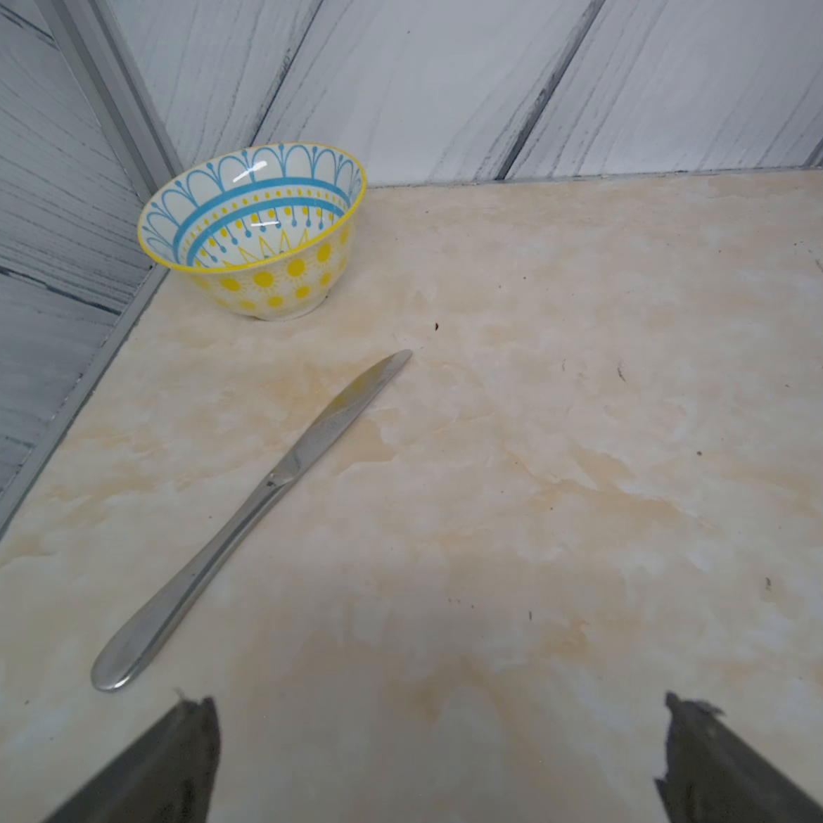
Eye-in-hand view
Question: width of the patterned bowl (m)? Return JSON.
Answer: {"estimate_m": 0.116}

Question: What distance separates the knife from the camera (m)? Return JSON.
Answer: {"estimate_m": 0.174}

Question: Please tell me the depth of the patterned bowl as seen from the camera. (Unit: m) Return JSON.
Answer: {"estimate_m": 0.296}

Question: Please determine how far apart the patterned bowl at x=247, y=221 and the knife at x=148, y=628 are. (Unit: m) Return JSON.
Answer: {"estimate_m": 0.231}

